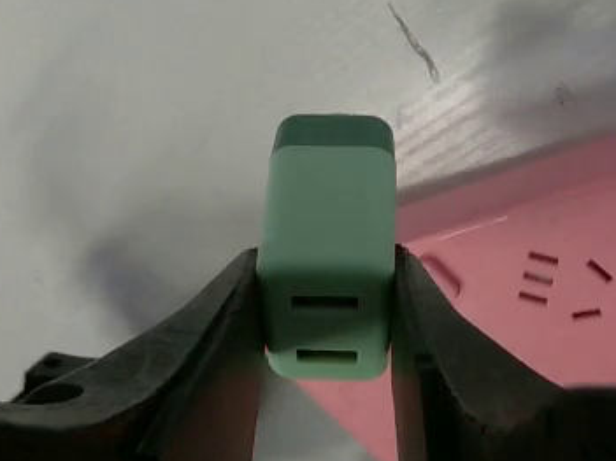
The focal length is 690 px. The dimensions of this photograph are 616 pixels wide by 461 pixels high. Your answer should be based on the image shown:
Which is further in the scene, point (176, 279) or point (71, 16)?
point (176, 279)

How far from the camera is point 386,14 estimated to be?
0.649 ft

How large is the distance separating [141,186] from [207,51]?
77mm

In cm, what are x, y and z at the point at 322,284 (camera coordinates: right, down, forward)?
(0.3, 1.0, 12.8)

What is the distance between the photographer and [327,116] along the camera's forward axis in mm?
147

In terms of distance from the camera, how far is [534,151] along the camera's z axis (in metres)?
0.189

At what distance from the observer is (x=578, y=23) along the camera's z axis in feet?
0.552

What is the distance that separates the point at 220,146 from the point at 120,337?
0.143 meters

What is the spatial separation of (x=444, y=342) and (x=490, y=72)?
0.117 m

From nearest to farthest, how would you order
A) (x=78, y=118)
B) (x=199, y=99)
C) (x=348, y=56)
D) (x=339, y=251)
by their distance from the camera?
(x=339, y=251) → (x=348, y=56) → (x=199, y=99) → (x=78, y=118)

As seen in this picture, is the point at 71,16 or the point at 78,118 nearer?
the point at 71,16

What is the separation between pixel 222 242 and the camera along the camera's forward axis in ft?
0.920

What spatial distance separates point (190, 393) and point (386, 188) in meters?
0.068

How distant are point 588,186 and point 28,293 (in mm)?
323

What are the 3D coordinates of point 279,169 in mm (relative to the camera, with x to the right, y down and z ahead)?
(-6, -12, 138)

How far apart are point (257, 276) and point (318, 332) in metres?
0.016

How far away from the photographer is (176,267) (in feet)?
0.998

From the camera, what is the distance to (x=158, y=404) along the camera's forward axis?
0.247 ft

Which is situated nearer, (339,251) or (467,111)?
(339,251)

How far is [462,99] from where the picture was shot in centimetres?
19.5

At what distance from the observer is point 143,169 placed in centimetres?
29.0

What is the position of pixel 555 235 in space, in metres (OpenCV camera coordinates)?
(0.060, 0.001, 0.164)

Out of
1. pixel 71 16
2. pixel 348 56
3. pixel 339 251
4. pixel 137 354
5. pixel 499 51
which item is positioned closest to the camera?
pixel 137 354
